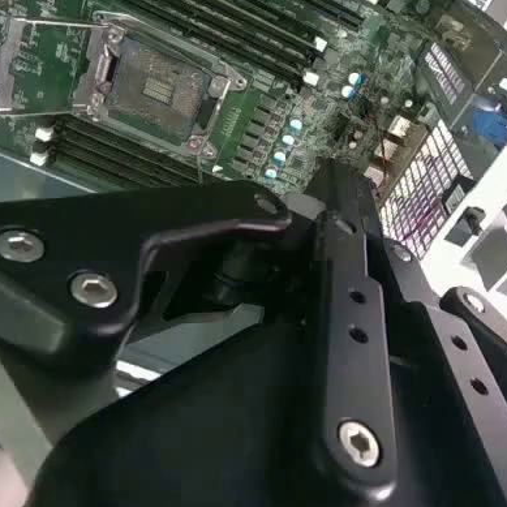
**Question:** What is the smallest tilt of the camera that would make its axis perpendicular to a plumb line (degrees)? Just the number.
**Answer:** 53

